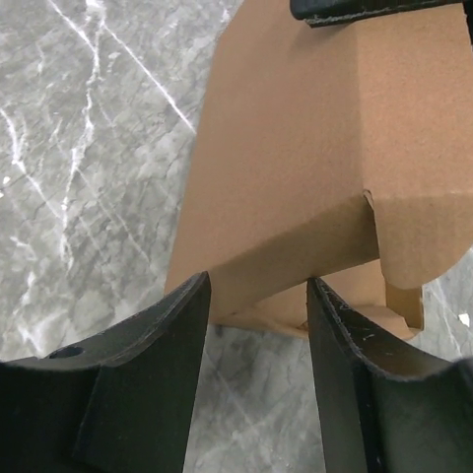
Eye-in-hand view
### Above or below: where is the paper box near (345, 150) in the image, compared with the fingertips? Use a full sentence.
The paper box near (345, 150) appears above the fingertips in the image.

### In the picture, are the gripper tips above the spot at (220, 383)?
Yes.

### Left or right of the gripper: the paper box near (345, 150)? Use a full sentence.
Measured against the claw, the paper box near (345, 150) lies right.

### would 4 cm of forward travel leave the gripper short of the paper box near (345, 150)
no

